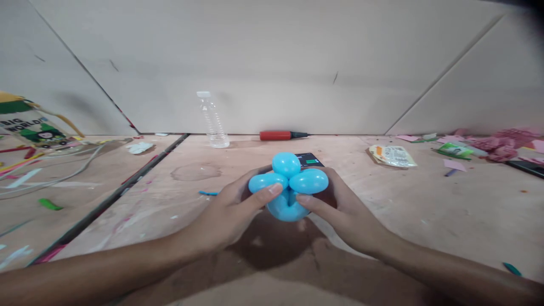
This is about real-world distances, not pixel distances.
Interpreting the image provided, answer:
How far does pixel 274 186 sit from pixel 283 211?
1.86 inches

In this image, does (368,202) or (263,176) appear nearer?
(263,176)

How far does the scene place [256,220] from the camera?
0.813 feet

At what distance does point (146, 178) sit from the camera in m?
0.336

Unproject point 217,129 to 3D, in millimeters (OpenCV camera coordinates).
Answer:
(-194, -93, 437)

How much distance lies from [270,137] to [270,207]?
39.8 centimetres

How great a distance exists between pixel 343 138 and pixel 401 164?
25.5cm

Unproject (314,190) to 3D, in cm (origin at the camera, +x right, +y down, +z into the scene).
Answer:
(4.6, 6.7, 17.7)

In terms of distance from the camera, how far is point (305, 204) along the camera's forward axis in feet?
0.538

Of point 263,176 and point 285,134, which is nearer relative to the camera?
point 263,176

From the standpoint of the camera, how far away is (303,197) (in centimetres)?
16.7

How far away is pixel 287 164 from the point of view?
200 millimetres

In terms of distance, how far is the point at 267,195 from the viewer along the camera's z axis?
0.505 feet

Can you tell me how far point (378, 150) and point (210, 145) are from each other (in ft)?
1.994

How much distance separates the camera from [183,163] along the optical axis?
389mm

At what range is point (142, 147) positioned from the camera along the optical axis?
44.3 centimetres

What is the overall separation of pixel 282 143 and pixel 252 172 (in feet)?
1.136

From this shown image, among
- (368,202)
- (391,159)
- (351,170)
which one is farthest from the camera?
(391,159)

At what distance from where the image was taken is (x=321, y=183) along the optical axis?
182 mm

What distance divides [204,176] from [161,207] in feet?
0.358

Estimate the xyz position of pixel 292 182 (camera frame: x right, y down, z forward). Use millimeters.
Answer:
(18, 56, 182)

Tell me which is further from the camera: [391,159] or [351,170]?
[391,159]

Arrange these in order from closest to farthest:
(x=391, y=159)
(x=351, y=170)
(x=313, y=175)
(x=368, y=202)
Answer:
(x=313, y=175), (x=368, y=202), (x=351, y=170), (x=391, y=159)
